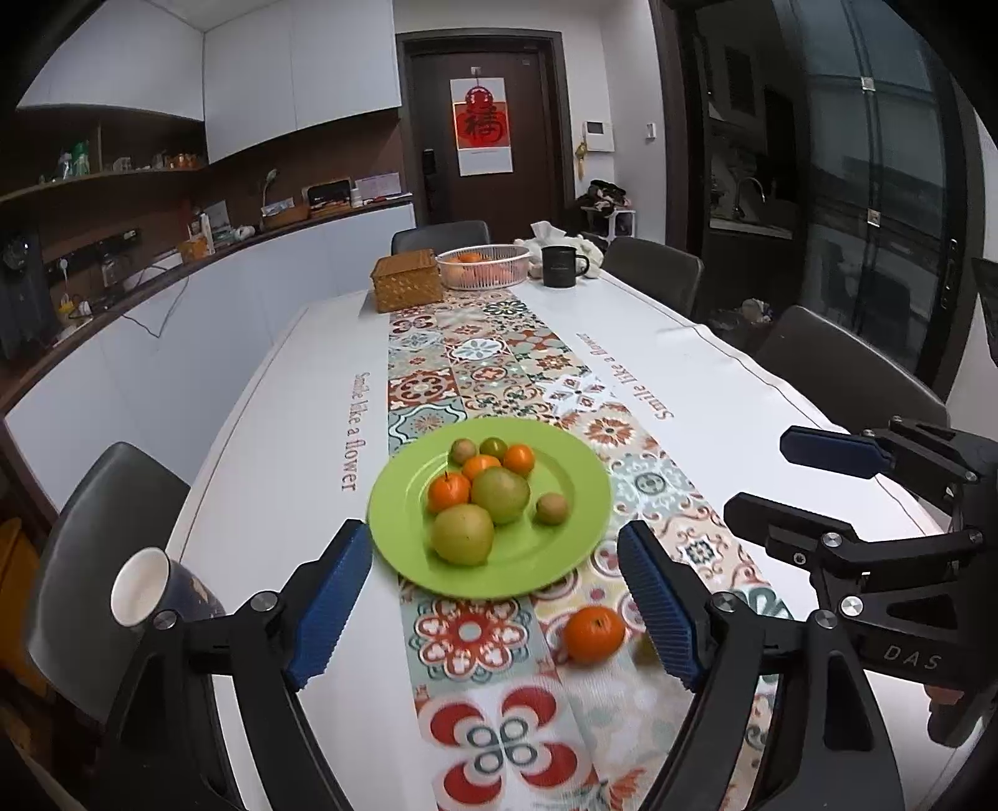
1. To describe the yellow-green fruit at (462, 533) compared to the green plate at (528, 556) in real life, which word is inaccurate, smaller or bigger?
bigger
2. If you rotated this photo by 180 degrees, would the black mug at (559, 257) be the lower of the two, compared with the yellow-green fruit at (462, 533)?
yes
3. Moving straight at a fixed speed, which of the black mug or the yellow-green fruit at (462, 533) would take the camera more seconds to touch?
the black mug
4. Which would take fewer copies to span the length of a table: the green plate at (528, 556) or the yellow-green fruit at (462, 533)?
the green plate
